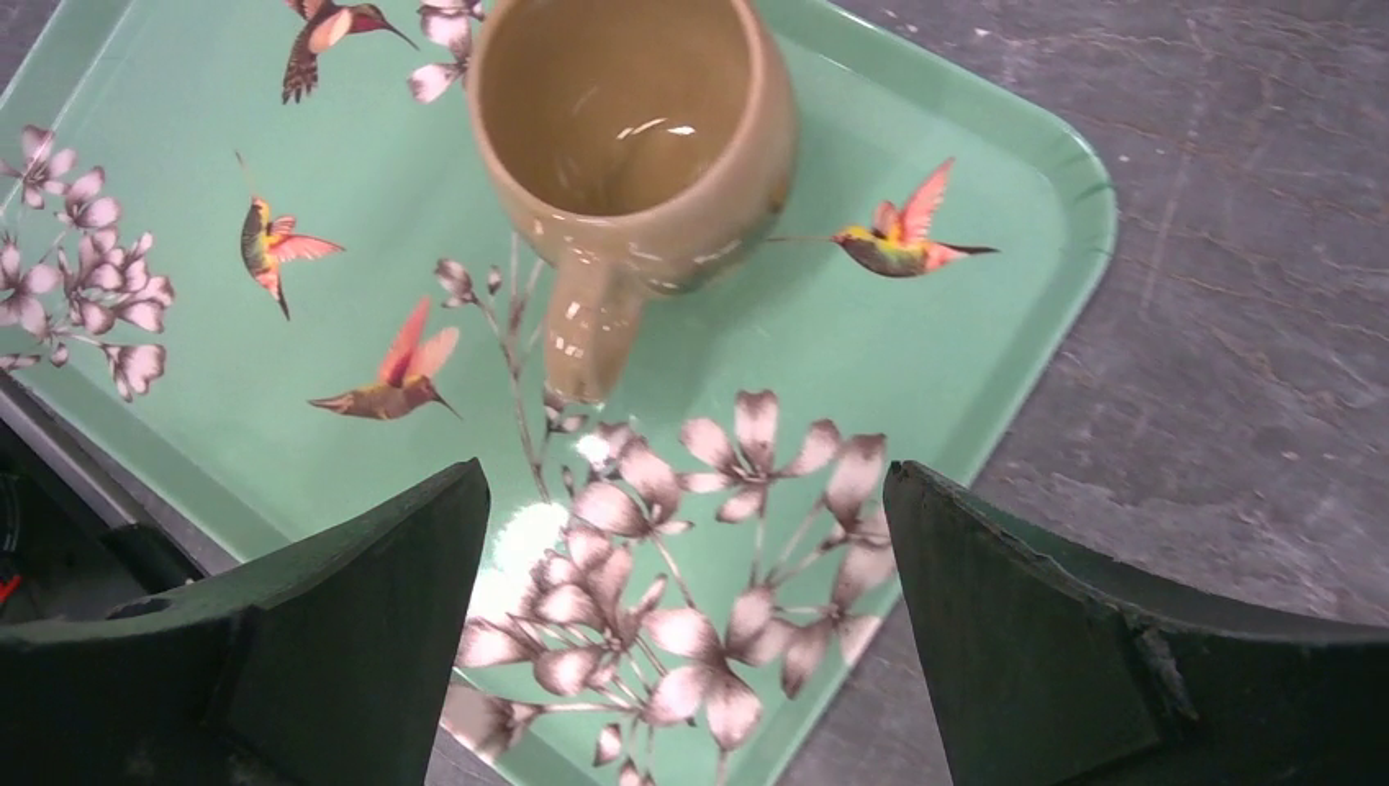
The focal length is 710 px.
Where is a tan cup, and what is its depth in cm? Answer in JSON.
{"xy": [629, 90], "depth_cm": 25.8}
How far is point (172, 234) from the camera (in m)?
0.32
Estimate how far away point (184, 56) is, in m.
0.33
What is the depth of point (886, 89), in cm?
27.3
